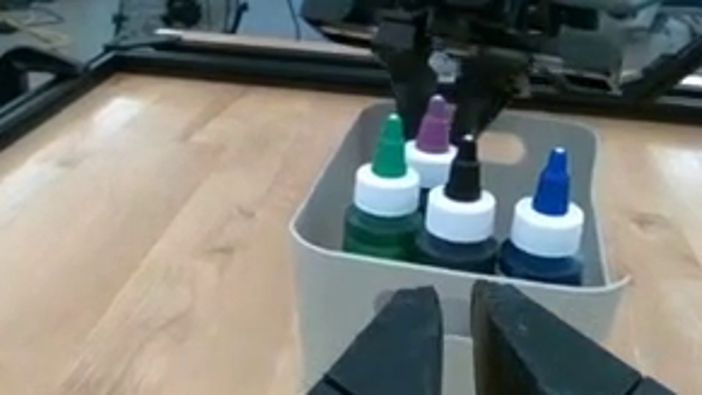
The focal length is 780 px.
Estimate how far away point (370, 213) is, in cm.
33.0
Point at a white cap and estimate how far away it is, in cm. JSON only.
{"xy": [546, 234], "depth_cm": 30.6}
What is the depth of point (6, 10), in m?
4.394
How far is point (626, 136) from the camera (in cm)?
69.9
